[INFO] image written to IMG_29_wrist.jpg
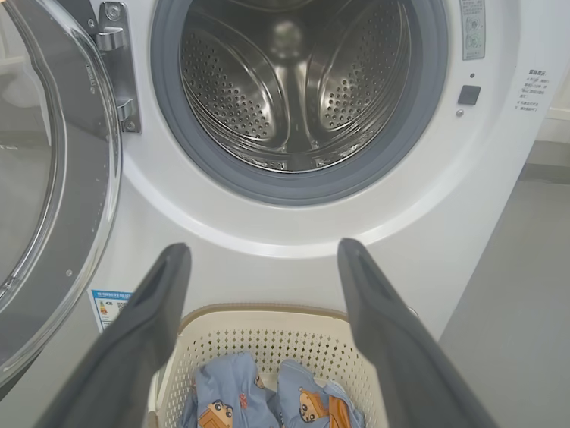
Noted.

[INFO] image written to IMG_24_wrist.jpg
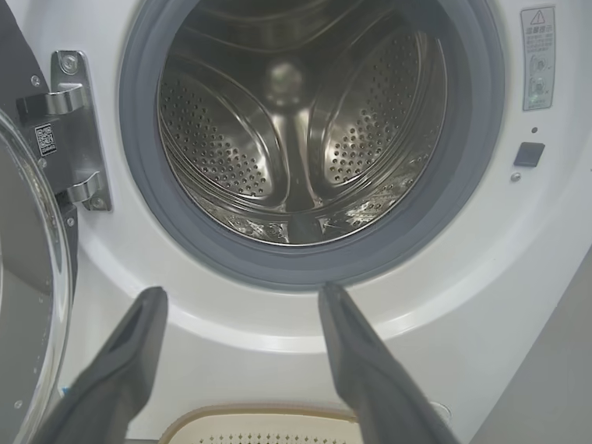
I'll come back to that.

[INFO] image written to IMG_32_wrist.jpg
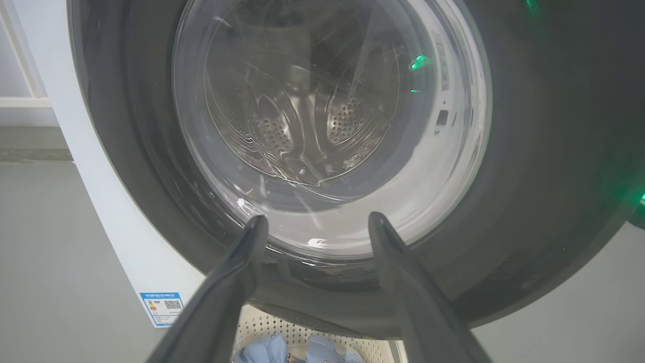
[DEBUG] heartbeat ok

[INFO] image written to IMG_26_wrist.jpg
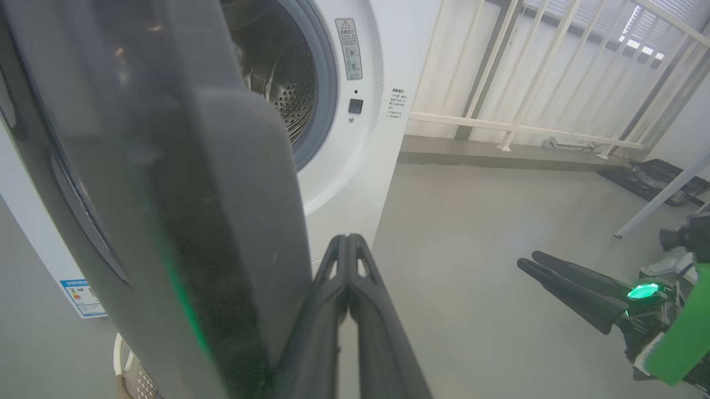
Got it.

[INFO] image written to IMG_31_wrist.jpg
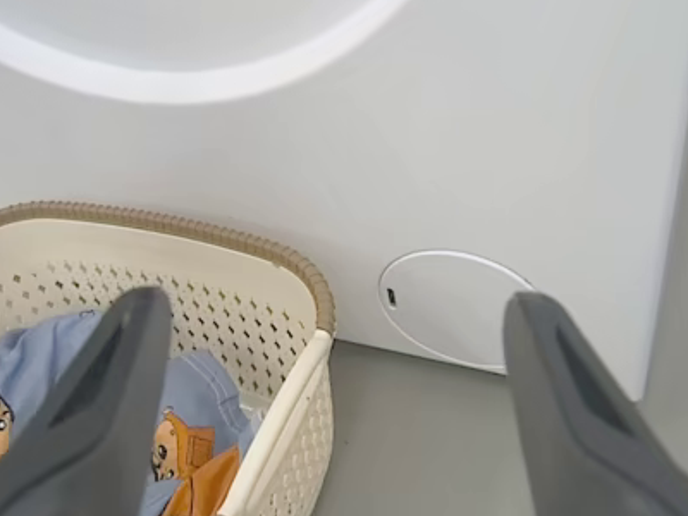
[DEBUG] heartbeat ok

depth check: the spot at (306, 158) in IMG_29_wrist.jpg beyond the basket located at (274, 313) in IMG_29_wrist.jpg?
No.

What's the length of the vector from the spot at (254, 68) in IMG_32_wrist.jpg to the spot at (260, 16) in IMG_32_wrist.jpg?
It comes to 5.8 centimeters.

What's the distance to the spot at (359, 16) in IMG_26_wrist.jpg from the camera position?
Close to 36.4 centimeters.

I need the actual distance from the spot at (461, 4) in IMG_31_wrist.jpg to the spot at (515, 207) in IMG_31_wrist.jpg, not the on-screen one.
My estimate is 11.7 centimeters.

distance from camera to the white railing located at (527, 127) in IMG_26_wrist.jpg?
Estimated at 154.6 centimeters.

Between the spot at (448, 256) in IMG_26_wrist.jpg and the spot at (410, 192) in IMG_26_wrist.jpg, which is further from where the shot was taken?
Farther: the spot at (410, 192) in IMG_26_wrist.jpg

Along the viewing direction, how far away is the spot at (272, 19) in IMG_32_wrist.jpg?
About 27.7 centimeters from the camera.

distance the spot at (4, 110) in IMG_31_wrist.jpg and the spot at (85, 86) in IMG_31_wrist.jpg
Close to 7.9 centimeters.

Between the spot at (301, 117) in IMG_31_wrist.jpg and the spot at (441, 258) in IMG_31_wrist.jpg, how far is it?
I get 11.3 centimeters.

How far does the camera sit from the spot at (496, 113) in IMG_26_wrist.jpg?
About 149.7 centimeters from the camera.

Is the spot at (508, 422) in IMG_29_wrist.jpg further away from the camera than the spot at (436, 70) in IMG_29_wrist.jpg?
Yes.

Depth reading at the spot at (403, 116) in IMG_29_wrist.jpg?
It's about 44.3 centimeters away.

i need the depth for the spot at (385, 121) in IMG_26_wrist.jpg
Depth: 45.2 centimeters.

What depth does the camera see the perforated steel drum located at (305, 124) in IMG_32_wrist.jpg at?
Approximately 35.8 centimeters.

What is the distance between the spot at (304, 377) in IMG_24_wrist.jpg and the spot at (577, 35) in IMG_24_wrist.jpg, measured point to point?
It's about 41.6 centimeters.

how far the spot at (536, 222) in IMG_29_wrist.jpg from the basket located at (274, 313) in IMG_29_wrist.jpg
91.6 centimeters

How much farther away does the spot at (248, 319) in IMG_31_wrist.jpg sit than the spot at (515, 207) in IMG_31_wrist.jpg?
Roughly 10.3 centimeters farther from the camera.

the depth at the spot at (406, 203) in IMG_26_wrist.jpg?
Looks like 111.1 centimeters.

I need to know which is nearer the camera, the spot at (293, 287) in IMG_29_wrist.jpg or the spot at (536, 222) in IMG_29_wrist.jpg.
The spot at (293, 287) in IMG_29_wrist.jpg sits closer.

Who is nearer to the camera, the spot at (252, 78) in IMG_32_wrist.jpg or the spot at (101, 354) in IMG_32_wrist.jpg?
That's the spot at (252, 78) in IMG_32_wrist.jpg.

